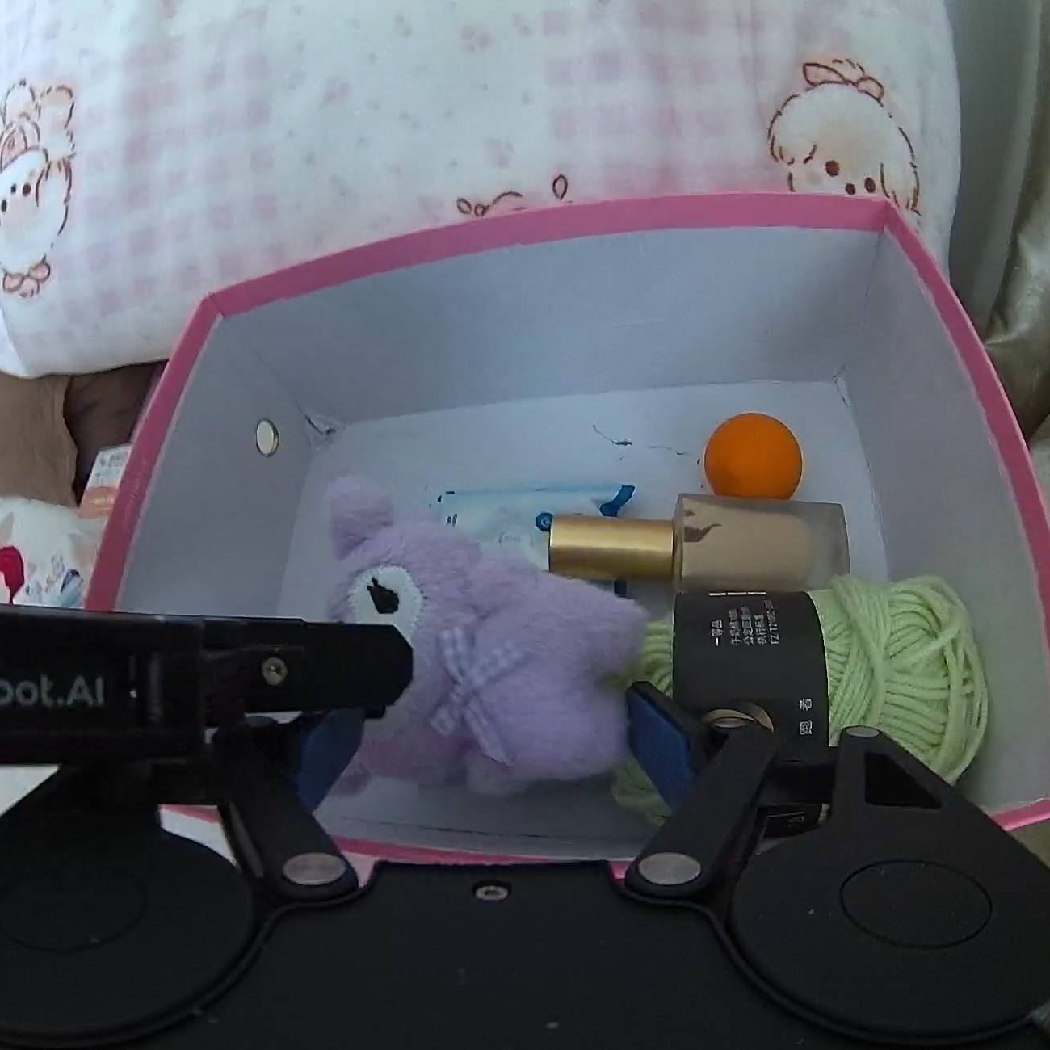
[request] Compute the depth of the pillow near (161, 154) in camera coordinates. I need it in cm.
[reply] Somewhere near 23.9 cm.
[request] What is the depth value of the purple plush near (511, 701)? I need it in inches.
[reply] 5.5 in from the camera.
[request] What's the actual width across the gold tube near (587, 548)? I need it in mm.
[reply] The gold tube near (587, 548): about 22 mm.
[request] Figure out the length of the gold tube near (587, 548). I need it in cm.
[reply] Maybe 4.6 cm.
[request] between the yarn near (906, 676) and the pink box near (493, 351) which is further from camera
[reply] It's the pink box.
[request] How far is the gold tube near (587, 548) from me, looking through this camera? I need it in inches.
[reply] Roughly 8.5 in from the viewpoint.
